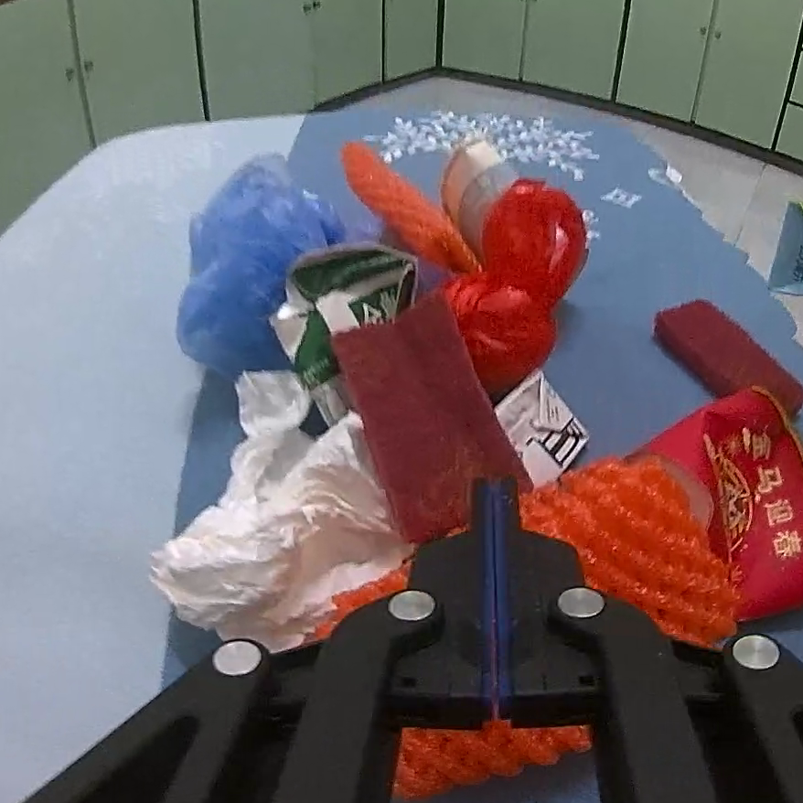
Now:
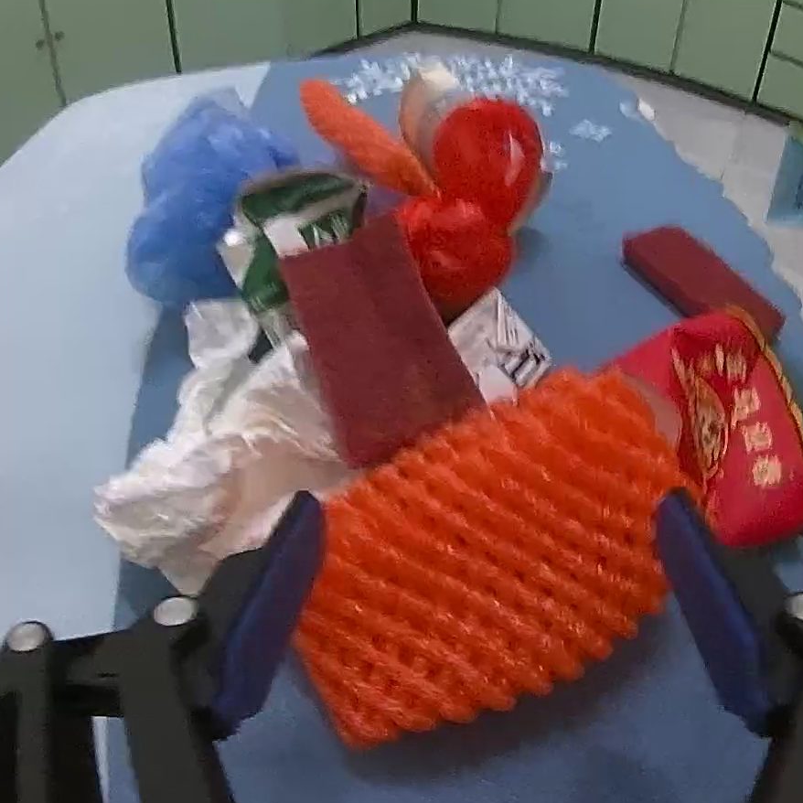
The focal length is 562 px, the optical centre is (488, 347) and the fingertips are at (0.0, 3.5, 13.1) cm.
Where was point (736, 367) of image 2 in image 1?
[761, 445]
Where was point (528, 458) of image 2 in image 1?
[575, 542]
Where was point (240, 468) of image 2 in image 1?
[301, 543]
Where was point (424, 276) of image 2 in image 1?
[473, 358]
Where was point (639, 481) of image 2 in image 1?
[674, 563]
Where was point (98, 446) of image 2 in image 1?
[143, 505]
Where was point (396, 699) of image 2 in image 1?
[449, 755]
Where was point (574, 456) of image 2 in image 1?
[617, 541]
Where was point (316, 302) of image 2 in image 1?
[371, 382]
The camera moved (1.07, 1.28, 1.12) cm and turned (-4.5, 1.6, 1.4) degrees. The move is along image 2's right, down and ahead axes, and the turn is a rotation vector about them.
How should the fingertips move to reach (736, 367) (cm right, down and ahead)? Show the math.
Match in image 1: (761, 445)
Lens distortion: too large to triangulate
Depth by eye ≈ 19.1 cm
Right of the camera ≈ 9.0 cm
Down from the camera ≈ 0.7 cm
Offset = (right, down, depth) - fingertips = (9.0, 0.7, 19.1) - (0.0, 3.5, 13.1) = (9.0, -2.8, 6.0) cm
Would the fingertips close on that exact spot? no
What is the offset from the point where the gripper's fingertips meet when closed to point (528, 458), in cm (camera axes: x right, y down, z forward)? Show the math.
Match in image 1: (575, 542)
Lens distortion: too large to triangulate
Depth by eye ≈ 13.6 cm
Right of the camera = (x - centre x) × depth / focal length = (528 - 488) × 13.6 / 562 = 1.0 cm
Down from the camera = (y - centre y) × depth / focal length = (458 - 347) × 13.6 / 562 = 2.7 cm
Offset = (right, down, depth) - fingertips = (1.0, 2.7, 13.6) - (0.0, 3.5, 13.1) = (1.0, -0.8, 0.5) cm
Would the fingertips close on that exact spot? maybe
